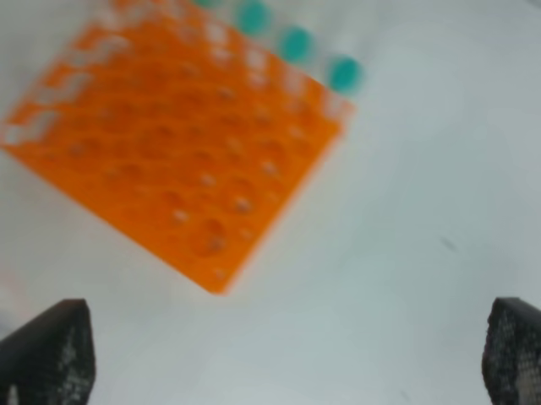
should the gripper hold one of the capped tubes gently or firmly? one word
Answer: Gently
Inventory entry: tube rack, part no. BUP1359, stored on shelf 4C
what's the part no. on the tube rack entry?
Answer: The part number is BUP1359.
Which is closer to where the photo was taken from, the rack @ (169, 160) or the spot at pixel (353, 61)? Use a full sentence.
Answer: Comparing the rack @ (169, 160) with the spot at pixel (353, 61), the nearer to the camera is the rack @ (169, 160).
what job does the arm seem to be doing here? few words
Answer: Handling tubes at a rack
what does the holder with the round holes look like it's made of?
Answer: It looks like it's made of plastic.
